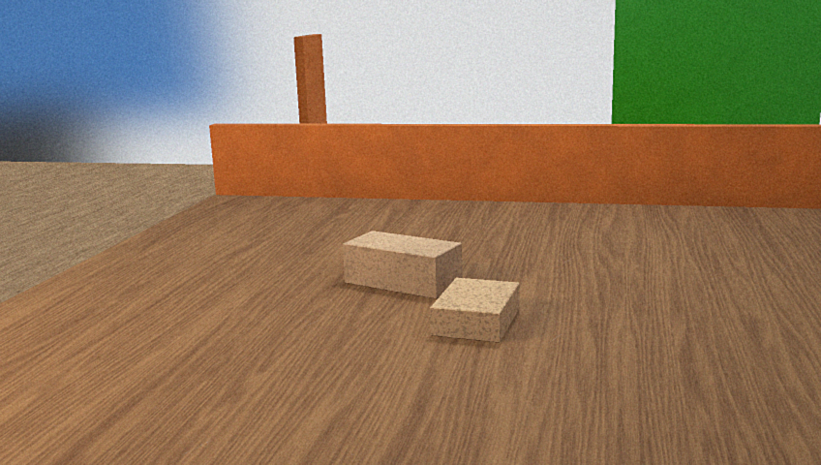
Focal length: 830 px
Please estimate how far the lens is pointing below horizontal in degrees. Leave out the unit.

16

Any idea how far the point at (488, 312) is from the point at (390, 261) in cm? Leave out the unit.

16.7

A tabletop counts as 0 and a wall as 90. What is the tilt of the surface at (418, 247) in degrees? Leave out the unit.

0

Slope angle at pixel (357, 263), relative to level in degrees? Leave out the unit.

90

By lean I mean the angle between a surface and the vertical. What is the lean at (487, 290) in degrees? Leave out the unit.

90

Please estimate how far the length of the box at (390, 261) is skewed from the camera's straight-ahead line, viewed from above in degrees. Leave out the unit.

58

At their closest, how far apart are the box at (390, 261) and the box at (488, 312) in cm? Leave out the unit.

2.4

